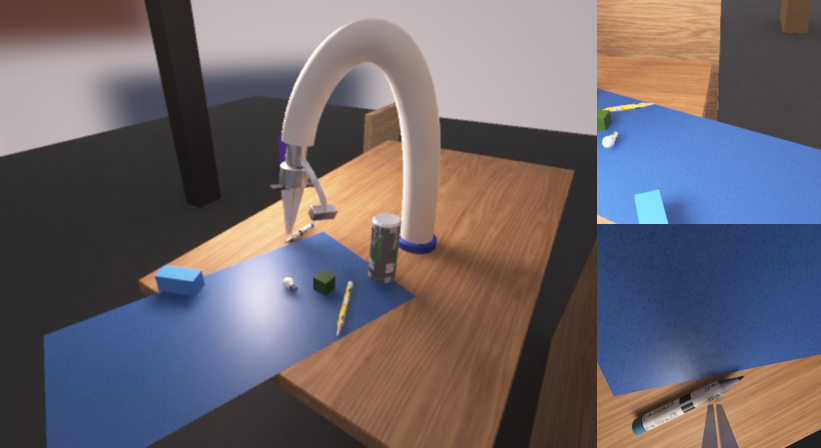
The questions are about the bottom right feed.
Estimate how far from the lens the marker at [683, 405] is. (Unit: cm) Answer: Roughly 11.2 cm.
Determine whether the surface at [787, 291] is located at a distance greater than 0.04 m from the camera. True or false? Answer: true
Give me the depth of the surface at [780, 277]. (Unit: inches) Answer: Approximately 4.0 in.
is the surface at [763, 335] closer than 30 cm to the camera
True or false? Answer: true
